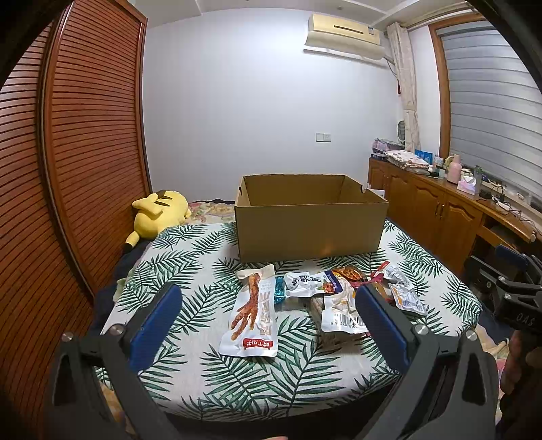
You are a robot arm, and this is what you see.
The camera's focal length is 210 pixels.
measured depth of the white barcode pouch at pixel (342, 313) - 24.0 cm
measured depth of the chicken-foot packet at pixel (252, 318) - 26.7 cm
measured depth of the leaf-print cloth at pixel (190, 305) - 30.7 cm
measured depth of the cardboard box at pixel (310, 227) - 38.5 cm
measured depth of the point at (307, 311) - 29.8 cm
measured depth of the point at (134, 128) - 90.7 cm
